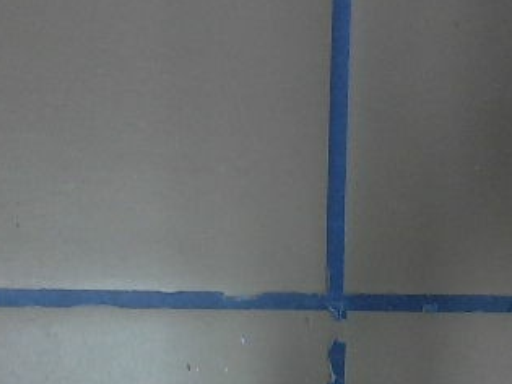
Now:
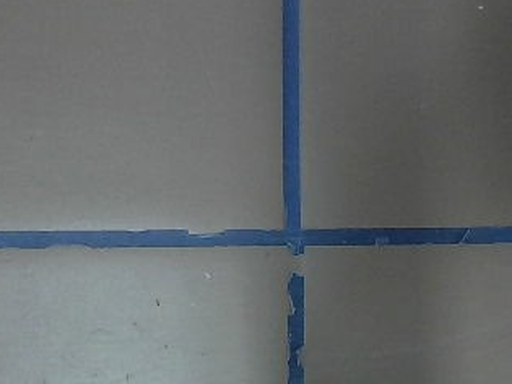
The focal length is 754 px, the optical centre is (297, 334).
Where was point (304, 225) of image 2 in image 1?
[348, 289]
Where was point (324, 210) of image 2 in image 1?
[369, 274]
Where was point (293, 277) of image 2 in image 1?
[334, 343]
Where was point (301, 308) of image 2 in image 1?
[342, 376]
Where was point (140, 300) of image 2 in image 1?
[170, 364]
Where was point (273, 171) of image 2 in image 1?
[316, 231]
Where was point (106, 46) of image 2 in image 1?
[143, 96]
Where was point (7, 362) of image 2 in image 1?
out of view
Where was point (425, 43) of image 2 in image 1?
[481, 99]
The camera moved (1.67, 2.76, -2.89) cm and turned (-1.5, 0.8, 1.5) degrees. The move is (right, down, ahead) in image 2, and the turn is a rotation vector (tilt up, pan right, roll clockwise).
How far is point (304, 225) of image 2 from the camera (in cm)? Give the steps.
In image 1: (348, 289)
Lens distortion: small
Without the rotation = (348, 289) rotated by (1.5, -0.8, -1.5) degrees = (336, 268)
Disparity in y = 268 - 225 = 43 px
Pixels from centre = 268 - 334 = -66 px
Depth = (focal length · move down - pixels from centre · move ahead) / disparity = (754 · 2.76 - (-66) · (-2.89)) / 43 = (2081.04 - 190.74) / 43 = 1890.3 / 43 = 44.0 cm
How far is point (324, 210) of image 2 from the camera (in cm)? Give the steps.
In image 1: (369, 274)
Lens distortion: small
Without the rotation = (369, 274) rotated by (1.5, -0.8, -1.5) degrees = (357, 252)
Disparity in y = 252 - 210 = 42 px
Pixels from centre = 252 - 334 = -82 px
Depth = (focal length · move down - pixels from centre · move ahead) / disparity = (754 · 2.76 - (-82) · (-2.89)) / 42 = (2081.04 - 236.98) / 42 = 1844.06 / 42 = 43.9 cm
